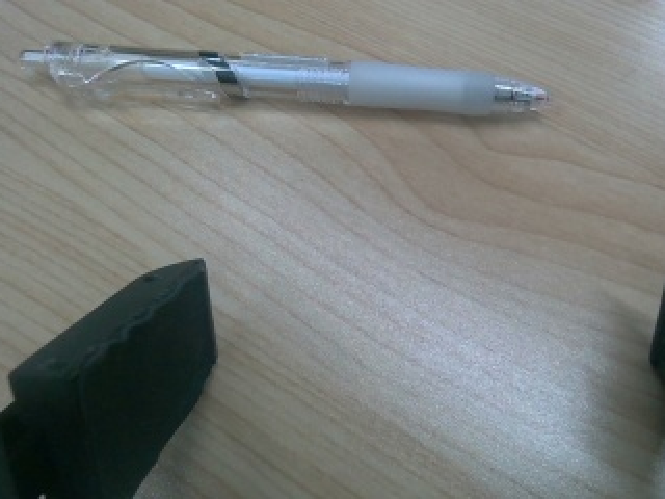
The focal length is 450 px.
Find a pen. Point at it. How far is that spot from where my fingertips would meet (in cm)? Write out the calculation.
Where the fingertips would meet: pixel (427, 275), depth ≈ 11.2 cm
Pen: pixel (285, 80), depth ≈ 12.3 cm
Ahead = object depth - fingertip depth = 12.3 - 11.2 = 1.1 cm
Right of the fingertips ≈ -3.8 cm
Down from the fingertips ≈ -5.3 cm
Straight-line distance = sqrt(ahead^2 + right^2 + down^2) = sqrt(1.1^2 + (-3.8)^2 + (-5.3)^2) = 6.6 cm
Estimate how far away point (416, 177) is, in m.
0.118
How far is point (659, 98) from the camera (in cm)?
13.1
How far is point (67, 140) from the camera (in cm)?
12.4
